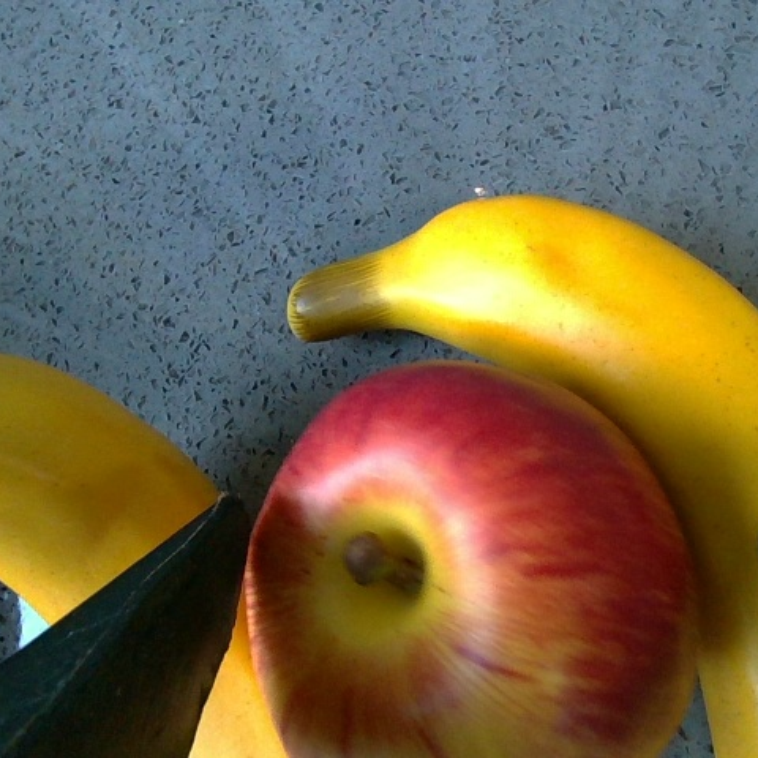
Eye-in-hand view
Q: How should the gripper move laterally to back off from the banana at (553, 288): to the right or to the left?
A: left
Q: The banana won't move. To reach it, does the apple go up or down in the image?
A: up
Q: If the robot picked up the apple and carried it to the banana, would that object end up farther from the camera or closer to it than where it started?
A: farther
